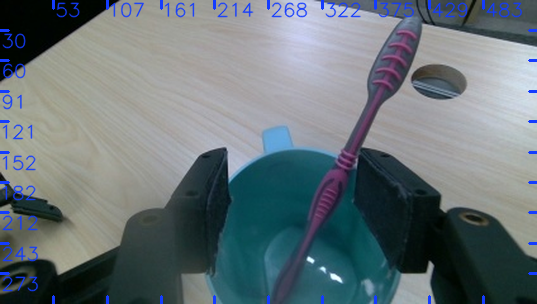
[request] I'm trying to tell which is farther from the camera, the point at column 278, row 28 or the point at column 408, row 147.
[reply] The point at column 278, row 28.
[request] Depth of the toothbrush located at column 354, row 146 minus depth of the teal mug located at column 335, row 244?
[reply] Approx. -9.9 cm.
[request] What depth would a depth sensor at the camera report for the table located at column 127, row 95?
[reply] Approx. 35.5 cm.
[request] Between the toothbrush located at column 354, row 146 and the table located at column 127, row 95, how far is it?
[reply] Approx. 33.8 cm.
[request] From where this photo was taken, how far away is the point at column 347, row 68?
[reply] Approx. 31.0 cm.
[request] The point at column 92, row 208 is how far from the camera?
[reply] Approx. 26.8 cm.
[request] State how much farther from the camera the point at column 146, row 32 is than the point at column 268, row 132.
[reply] Approx. 26.9 cm.
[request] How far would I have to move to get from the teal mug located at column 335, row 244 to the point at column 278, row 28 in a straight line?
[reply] Approx. 29.4 cm.
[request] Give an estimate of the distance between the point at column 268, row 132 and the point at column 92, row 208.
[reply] Approx. 21.0 cm.
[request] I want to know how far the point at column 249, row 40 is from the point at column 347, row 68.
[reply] Approx. 14.2 cm.
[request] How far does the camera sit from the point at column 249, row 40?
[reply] Approx. 37.1 cm.
